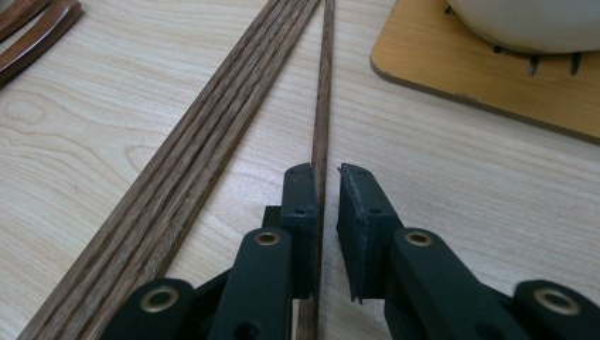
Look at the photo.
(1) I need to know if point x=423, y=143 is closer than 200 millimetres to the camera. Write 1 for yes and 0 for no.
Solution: 1
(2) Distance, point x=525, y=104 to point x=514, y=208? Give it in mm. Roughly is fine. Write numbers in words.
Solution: forty-six millimetres
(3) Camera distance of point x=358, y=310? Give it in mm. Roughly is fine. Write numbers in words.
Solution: one hundred three millimetres
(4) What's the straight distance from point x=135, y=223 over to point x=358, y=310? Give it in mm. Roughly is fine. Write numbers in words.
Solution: ninety millimetres
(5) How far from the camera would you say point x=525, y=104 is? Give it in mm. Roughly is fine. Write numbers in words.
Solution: one hundred twenty-five millimetres
